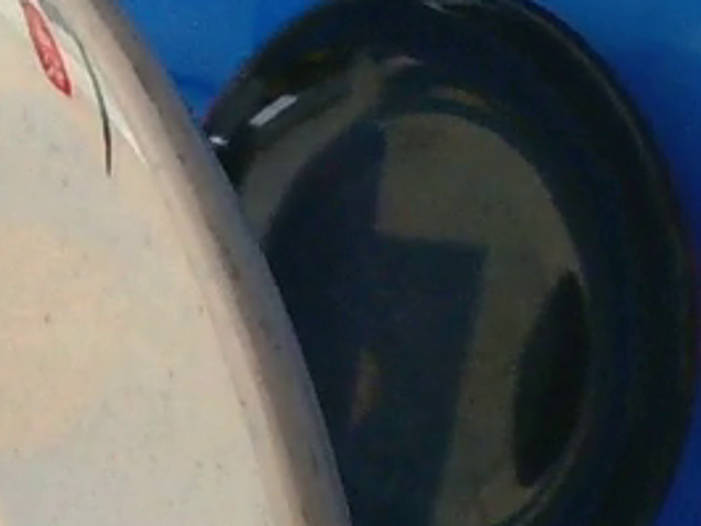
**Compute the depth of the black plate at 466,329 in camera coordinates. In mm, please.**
216 mm

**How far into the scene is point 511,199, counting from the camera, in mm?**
208 mm

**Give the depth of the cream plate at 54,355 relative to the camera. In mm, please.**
142 mm

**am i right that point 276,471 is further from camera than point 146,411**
No

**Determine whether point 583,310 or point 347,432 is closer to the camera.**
Point 583,310

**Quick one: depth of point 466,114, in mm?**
214 mm

